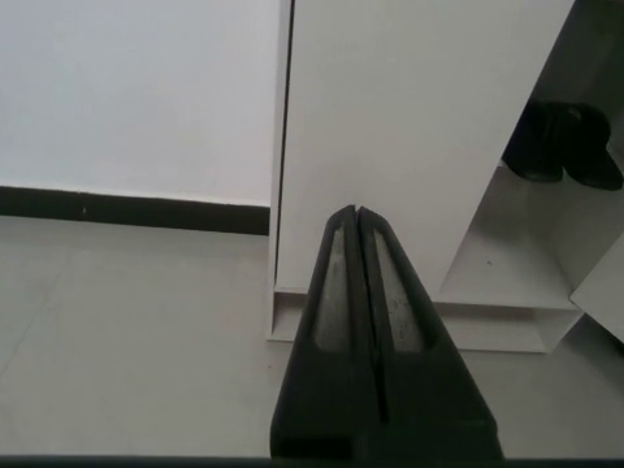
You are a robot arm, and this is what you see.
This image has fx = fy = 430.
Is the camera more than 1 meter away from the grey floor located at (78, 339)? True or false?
false
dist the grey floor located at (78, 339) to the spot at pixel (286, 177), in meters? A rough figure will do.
0.50 meters
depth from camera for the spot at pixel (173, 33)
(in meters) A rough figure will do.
0.67 meters
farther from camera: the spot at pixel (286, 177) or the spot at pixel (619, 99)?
the spot at pixel (619, 99)
